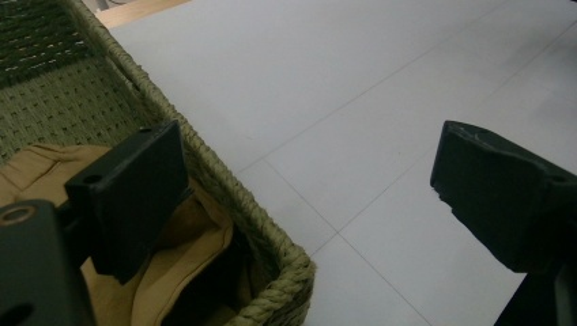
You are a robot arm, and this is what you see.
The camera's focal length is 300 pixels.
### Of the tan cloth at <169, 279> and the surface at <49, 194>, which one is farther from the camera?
surface at <49, 194>

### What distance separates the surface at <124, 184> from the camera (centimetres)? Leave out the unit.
6.8

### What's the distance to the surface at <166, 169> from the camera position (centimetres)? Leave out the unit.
8.5

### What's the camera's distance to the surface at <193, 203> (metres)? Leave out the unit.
0.187

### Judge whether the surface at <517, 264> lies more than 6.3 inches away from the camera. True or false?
false

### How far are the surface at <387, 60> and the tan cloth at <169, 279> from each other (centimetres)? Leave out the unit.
33.1

